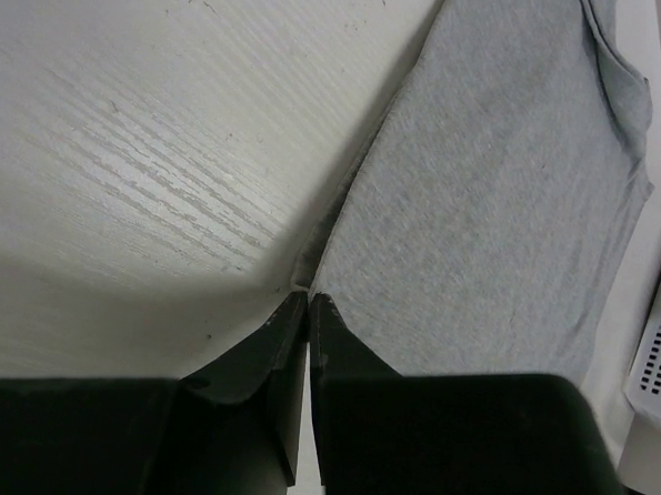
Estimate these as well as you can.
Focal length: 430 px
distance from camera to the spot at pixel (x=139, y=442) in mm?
30
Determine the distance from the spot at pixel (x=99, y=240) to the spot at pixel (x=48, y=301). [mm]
19
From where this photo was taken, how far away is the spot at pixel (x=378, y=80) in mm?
171
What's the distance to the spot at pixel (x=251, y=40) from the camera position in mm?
131
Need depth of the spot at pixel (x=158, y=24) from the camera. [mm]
112
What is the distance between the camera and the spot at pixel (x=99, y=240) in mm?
111
